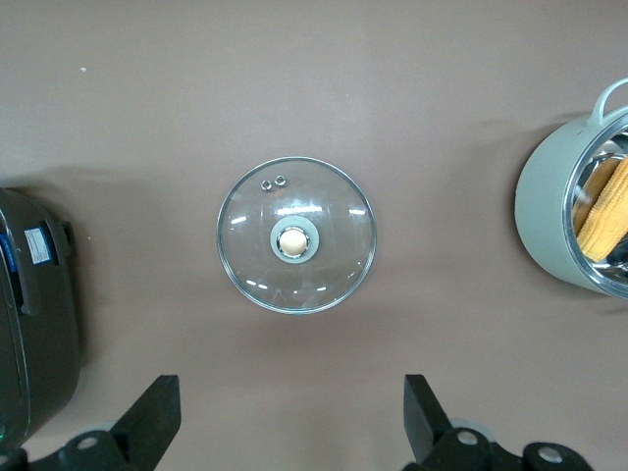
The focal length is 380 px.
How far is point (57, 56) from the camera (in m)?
0.540
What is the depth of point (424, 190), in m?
0.567
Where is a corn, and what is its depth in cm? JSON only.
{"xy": [604, 228], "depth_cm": 51.8}
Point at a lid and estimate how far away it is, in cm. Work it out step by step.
Position in the image: (297, 223)
Edges: (218, 235), (375, 235)
Apparent span = 375 - 218 = 157 px
True span ~ 23.7 cm
Distance = focal length * true span / apparent span = 380 * 23.7 / 157 = 57.4 cm
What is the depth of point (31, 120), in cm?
55.2
